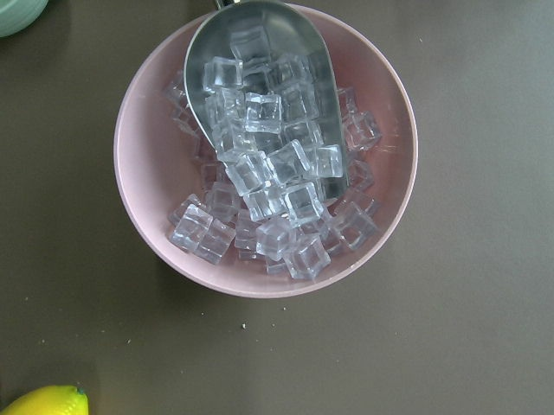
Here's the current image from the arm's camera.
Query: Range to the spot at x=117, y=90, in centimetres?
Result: about 37.2 centimetres
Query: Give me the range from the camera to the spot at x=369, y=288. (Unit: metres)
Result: about 0.346 metres
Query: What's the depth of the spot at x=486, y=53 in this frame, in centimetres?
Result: about 37.3 centimetres
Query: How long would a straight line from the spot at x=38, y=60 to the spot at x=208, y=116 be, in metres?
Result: about 0.216 metres
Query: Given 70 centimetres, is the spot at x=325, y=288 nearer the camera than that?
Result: yes
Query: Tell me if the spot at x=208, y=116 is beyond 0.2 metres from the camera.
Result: yes
